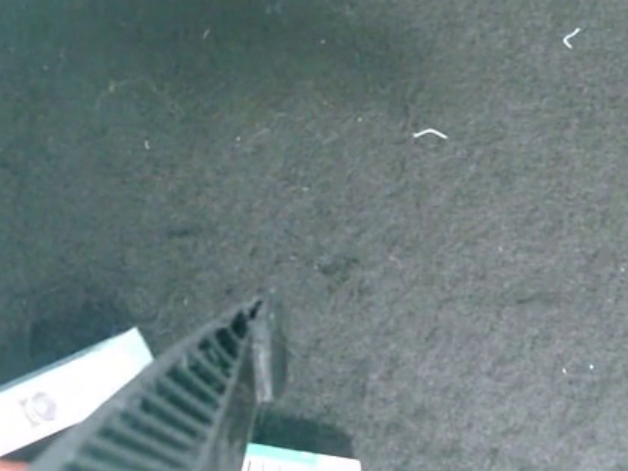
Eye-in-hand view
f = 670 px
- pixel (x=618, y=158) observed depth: 19.2 cm
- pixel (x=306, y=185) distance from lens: 19.8 cm
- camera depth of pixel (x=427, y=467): 20.7 cm
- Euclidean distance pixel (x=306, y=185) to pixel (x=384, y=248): 3.0 cm
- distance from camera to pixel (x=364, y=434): 20.6 cm
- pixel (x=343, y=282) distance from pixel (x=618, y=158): 8.7 cm
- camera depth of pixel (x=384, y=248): 19.9 cm
